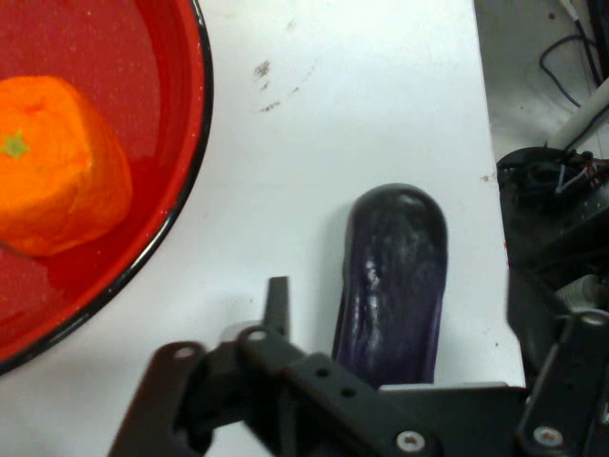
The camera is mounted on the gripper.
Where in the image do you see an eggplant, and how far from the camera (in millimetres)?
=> (395,276), 216 mm
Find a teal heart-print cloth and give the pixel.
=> I don't see a teal heart-print cloth.
